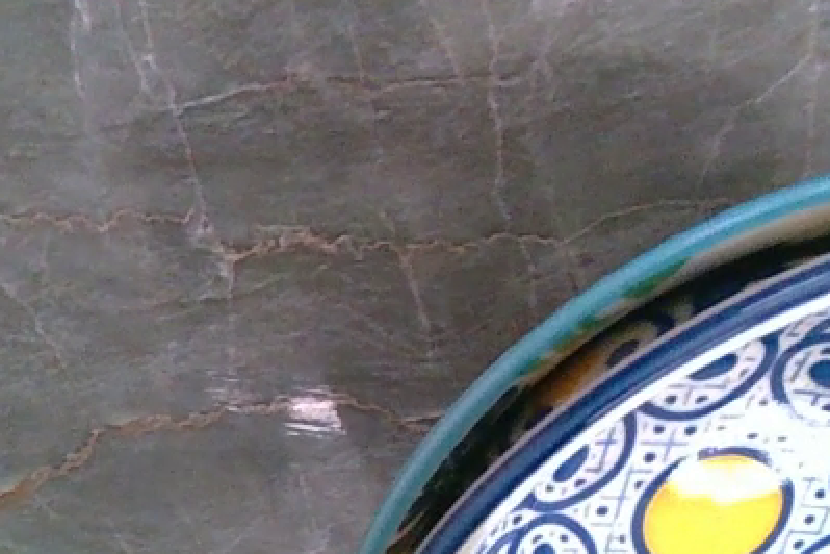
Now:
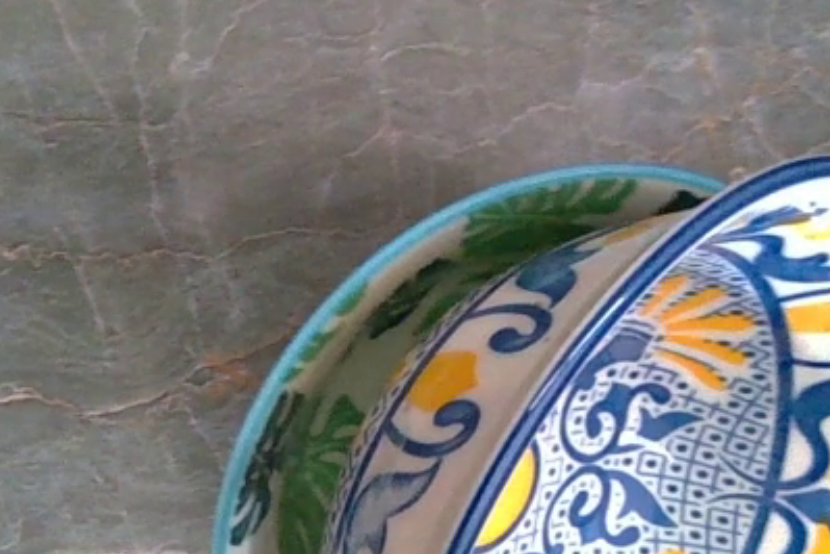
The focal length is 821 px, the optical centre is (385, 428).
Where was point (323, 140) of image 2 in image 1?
[719, 83]
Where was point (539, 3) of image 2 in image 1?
out of view
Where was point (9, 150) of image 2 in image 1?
[333, 124]
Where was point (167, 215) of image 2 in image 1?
[512, 192]
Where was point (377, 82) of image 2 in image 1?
out of view
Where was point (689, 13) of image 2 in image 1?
out of view
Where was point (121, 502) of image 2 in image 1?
hidden
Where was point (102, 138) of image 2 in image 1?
[443, 101]
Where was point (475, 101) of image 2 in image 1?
out of view
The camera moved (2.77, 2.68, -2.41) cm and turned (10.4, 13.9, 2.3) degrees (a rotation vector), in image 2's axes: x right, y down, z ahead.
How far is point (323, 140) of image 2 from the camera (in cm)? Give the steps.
In image 1: (719, 83)
Lens distortion: small
Corrected for the turn = (719, 83) rotated by (-10.4, -13.9, -2.3) degrees = (482, 255)
Shift in x = 482 - 323 = 159 px
Pixels from centre = 482 - 385 = 97 px
Depth = (focal length * move right - pixels from centre * move ahead) / shift = (821 * 2.77 - 97 * (-2.41)) / 159 = (2274.17 - (-233.77)) / 159 = 2507.94 / 159 = 15.8 cm
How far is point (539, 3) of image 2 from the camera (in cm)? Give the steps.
In image 1: out of view, so can't triangulate
Depth ≈ 15.9 cm
